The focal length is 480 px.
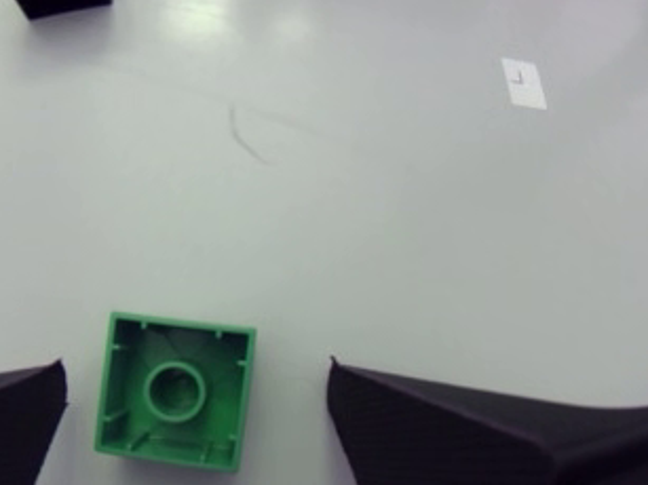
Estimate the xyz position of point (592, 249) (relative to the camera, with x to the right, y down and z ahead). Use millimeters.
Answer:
(91, 2, 143)

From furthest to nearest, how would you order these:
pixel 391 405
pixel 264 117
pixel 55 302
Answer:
pixel 264 117, pixel 55 302, pixel 391 405

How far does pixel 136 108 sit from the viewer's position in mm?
128

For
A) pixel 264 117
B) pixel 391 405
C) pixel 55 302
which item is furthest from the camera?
pixel 264 117

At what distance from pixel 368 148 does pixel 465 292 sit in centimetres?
4.9

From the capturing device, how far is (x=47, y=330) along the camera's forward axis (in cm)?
11.1

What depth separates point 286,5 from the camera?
0.144 m

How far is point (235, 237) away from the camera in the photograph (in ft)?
0.408

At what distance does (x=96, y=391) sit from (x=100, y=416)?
26 millimetres

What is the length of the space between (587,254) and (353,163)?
0.084 metres

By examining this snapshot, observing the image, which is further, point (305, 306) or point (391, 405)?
point (305, 306)

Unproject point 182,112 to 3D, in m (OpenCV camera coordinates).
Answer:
(-0.039, -0.038, 0.130)

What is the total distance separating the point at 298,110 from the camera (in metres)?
0.135

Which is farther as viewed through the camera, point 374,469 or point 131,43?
point 131,43

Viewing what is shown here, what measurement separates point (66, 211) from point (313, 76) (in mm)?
83

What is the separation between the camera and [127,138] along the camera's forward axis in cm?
12.6

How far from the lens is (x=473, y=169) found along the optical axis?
140 millimetres

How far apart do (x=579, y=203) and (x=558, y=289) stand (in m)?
0.031

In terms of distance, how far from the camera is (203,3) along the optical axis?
5.49 inches

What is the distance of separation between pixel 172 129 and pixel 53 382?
7.7 centimetres

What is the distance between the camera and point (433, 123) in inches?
5.57

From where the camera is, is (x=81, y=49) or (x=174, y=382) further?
(x=81, y=49)

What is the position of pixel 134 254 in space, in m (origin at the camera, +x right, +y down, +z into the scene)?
(-0.050, 0.003, 0.119)
